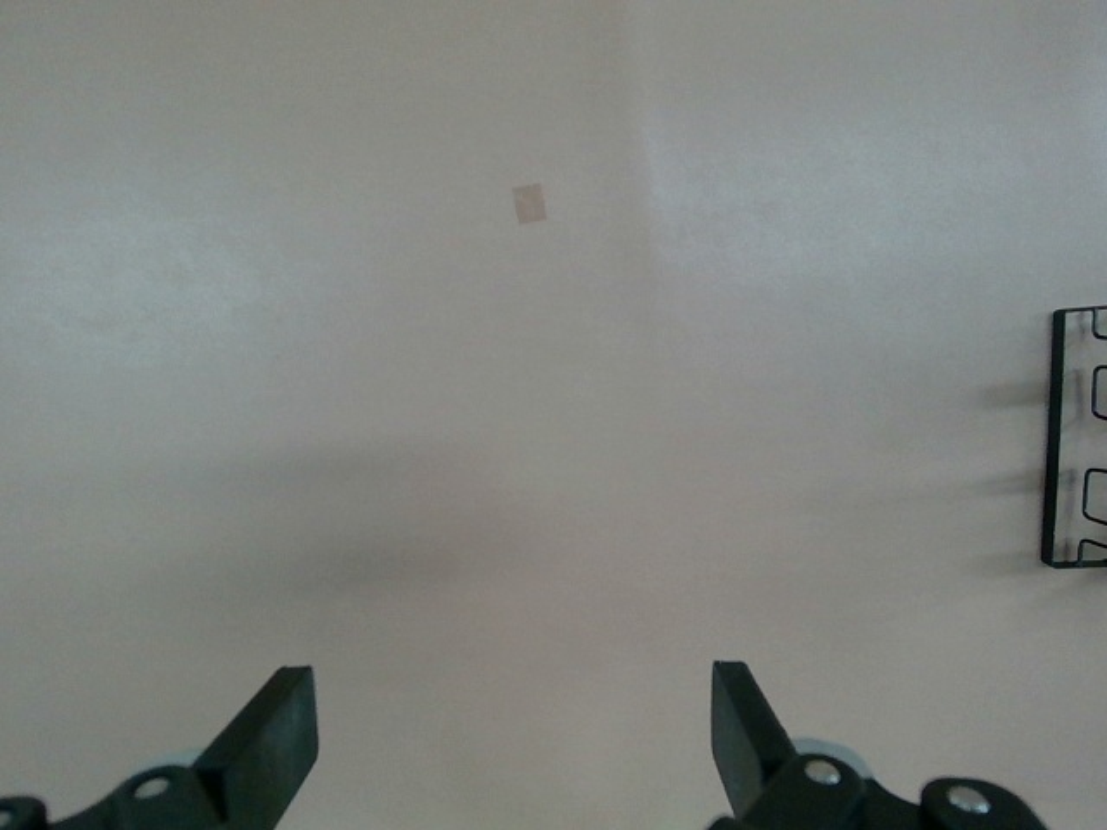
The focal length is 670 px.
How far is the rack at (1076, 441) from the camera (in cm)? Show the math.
True size ≈ 22.7 cm
Opposite edges: (1073, 308), (1073, 568)
Size in the image = 568 − 308 = 260 px
Distance = focal length × true size ÷ size in the image = 670 × 22.7 ÷ 260 = 58.5 cm
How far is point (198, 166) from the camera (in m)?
0.557
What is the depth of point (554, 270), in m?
0.564
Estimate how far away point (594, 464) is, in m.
0.588
